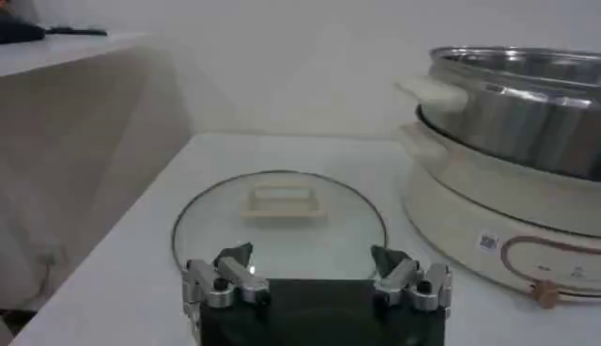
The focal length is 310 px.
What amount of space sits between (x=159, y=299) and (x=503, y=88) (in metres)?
0.387

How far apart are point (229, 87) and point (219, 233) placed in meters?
0.378

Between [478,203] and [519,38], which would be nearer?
[478,203]

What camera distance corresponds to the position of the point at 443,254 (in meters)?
0.389

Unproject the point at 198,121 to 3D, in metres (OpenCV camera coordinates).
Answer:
(-0.233, -0.121, 0.724)

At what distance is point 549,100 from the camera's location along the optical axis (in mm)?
241

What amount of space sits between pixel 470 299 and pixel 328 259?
16.0cm

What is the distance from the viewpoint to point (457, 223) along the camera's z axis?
13.74 inches

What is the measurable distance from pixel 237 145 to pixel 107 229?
537 mm

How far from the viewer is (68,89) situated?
0.709 meters

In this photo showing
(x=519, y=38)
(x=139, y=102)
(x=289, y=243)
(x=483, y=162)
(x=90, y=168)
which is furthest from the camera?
(x=90, y=168)

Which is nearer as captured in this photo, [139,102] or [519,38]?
[519,38]

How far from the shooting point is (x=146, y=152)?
776mm

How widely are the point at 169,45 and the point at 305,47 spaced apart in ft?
0.932

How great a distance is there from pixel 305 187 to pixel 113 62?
21.71 inches

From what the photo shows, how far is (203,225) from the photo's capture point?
42.9 cm

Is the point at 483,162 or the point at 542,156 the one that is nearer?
the point at 542,156

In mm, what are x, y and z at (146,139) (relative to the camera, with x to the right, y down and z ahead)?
(-372, -83, 758)

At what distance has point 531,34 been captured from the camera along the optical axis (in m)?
0.583

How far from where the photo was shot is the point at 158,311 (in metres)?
0.312

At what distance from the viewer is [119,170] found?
0.809 metres

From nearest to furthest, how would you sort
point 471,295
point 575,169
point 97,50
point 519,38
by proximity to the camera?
point 575,169, point 471,295, point 97,50, point 519,38

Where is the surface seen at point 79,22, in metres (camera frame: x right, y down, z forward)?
(-0.449, -0.310, 0.631)
